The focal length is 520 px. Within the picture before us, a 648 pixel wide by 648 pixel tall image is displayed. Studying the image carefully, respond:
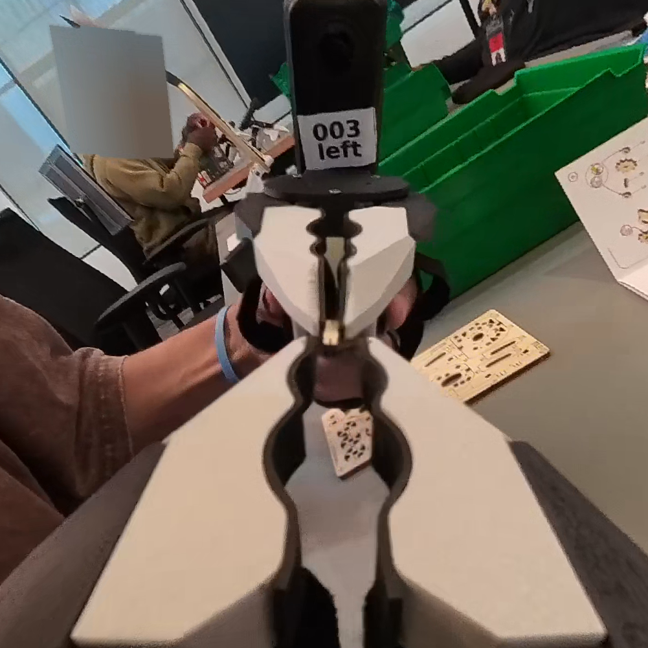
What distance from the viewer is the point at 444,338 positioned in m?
0.426

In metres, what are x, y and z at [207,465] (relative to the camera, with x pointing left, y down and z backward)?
(0.020, 0.025, -0.088)

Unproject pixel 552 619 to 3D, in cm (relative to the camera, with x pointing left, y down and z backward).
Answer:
(-2.9, 3.8, -6.0)

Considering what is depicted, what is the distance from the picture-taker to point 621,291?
1.160 ft

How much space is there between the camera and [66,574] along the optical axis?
69 mm

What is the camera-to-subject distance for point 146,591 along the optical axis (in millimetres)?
66

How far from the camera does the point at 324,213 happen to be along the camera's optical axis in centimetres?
23.2

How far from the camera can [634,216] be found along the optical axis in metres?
0.365

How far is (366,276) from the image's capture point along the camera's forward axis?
0.175 metres

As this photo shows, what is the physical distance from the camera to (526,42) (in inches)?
50.82

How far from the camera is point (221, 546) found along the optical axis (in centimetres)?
7.2

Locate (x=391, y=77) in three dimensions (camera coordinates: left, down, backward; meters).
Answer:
(-0.143, -0.479, -1.129)
